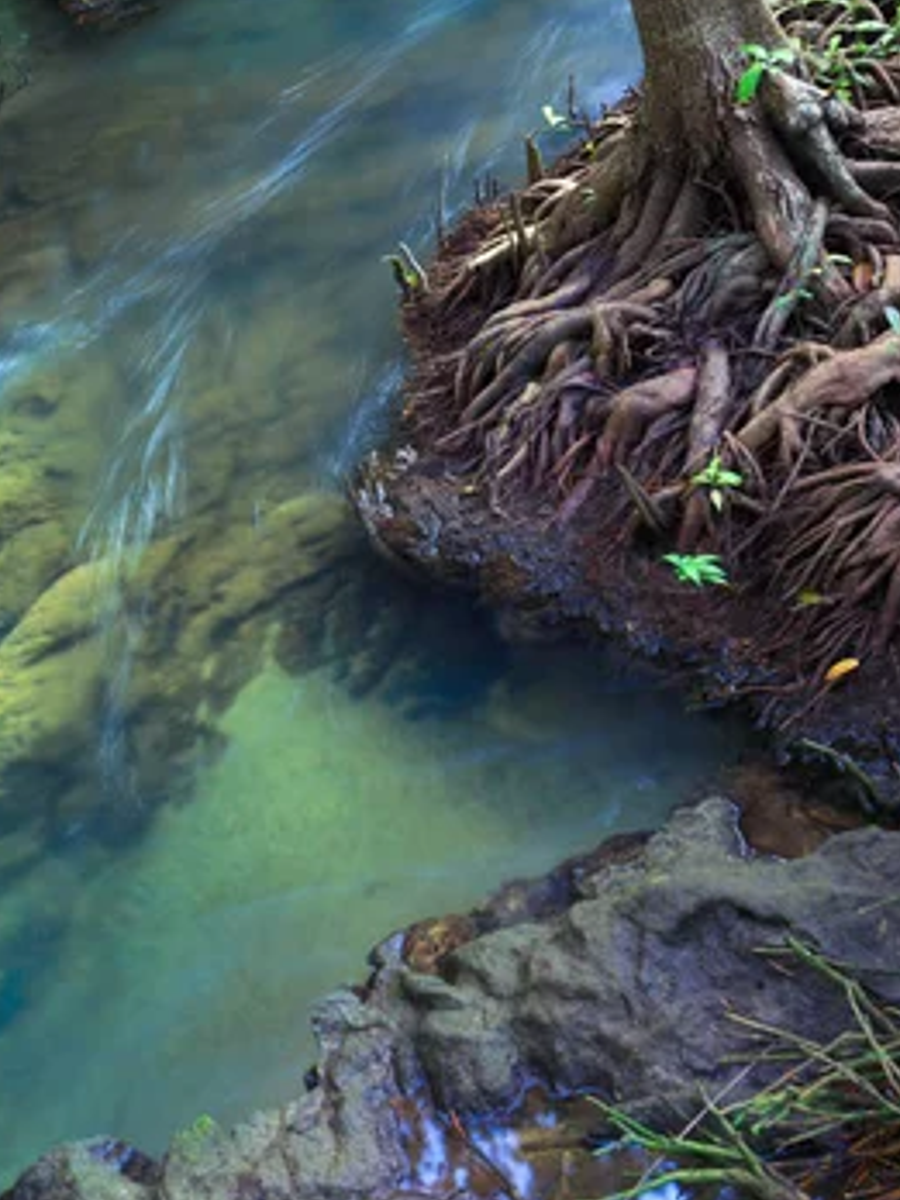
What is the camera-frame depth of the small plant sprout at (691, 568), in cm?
471.1
